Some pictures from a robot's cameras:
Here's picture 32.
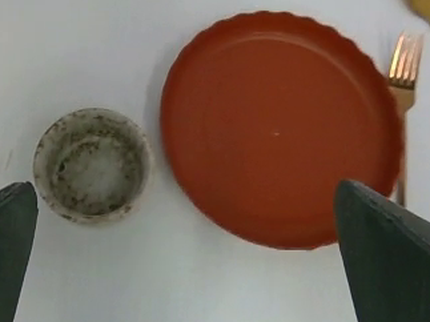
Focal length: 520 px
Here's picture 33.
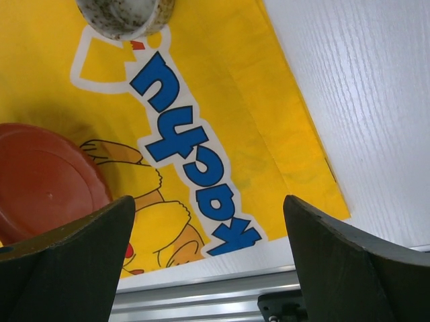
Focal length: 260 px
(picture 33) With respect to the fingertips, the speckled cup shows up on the left side of the frame.
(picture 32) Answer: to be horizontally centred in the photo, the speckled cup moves right.
